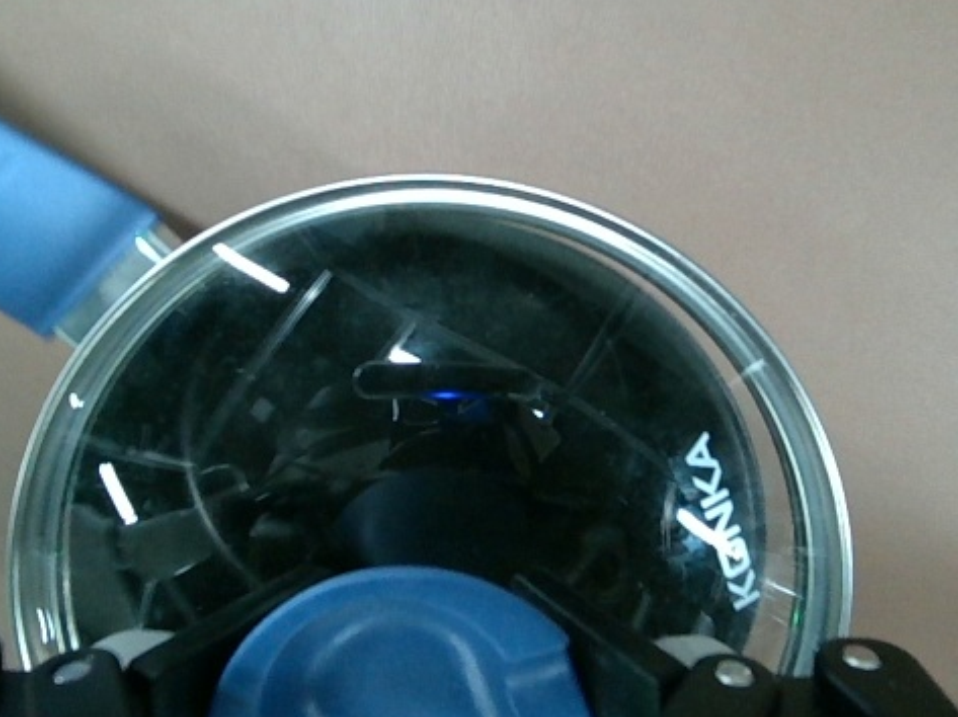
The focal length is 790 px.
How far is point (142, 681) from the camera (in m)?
0.10
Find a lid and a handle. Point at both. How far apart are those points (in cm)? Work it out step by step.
Lid: pixel (464, 375), depth ≈ 17.5 cm
Handle: pixel (23, 227), depth ≈ 16.5 cm
Offset across the image ≈ 9.9 cm
Depth offset = 17.5 - 16.5 = 1.0 cm
Distance = sqrt(offset across the image^2 + depth offset^2) = sqrt(9.9^2 + 1.0^2) = 10.0 cm
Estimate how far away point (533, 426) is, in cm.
17.4
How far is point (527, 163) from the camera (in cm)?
25.1
